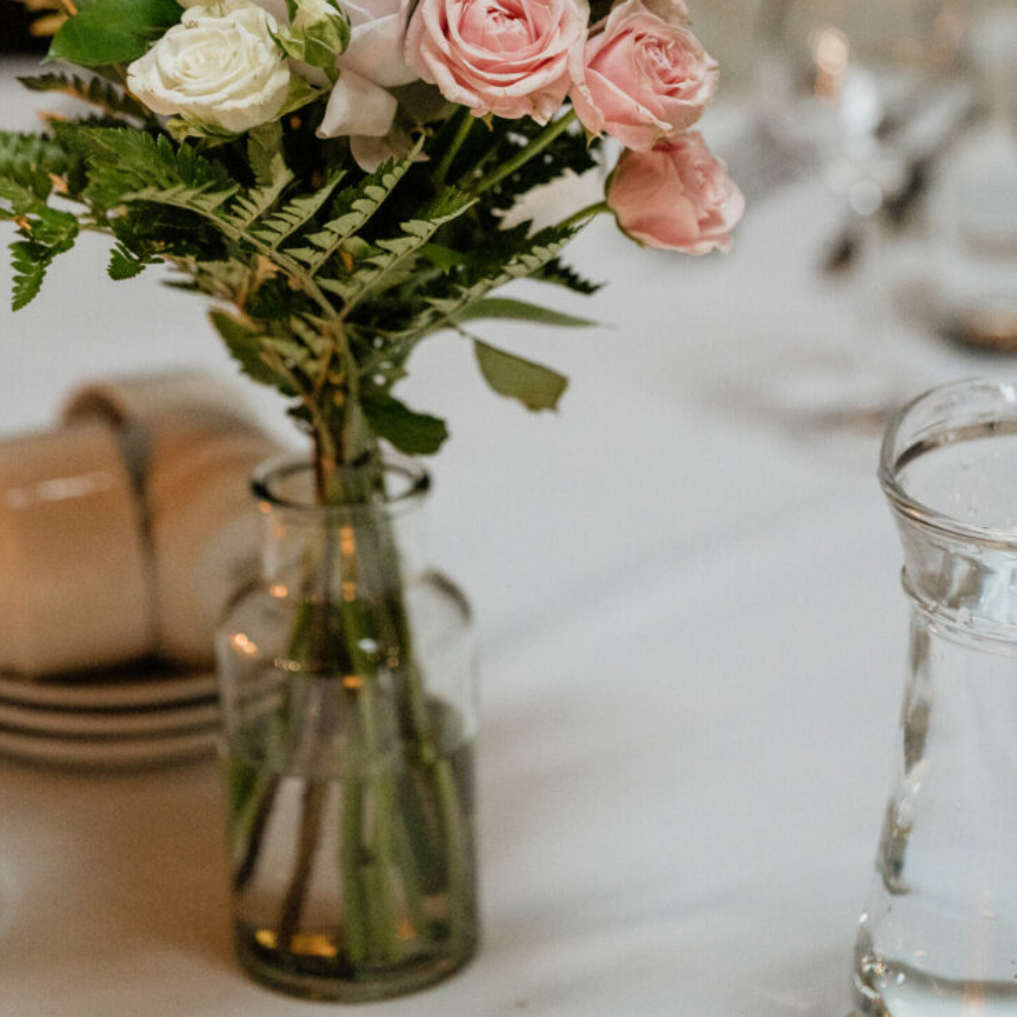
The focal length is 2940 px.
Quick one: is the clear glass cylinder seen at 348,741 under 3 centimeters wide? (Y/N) N
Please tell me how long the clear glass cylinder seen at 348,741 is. 13.3 centimeters
